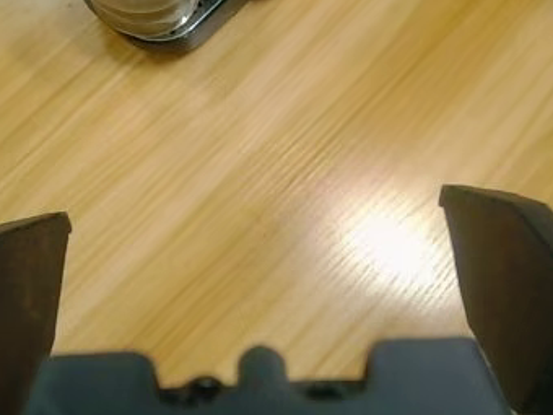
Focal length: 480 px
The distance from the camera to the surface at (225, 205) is 28.9 cm.
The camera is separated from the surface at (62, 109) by 29.1 cm.
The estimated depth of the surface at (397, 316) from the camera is 28.4 cm.
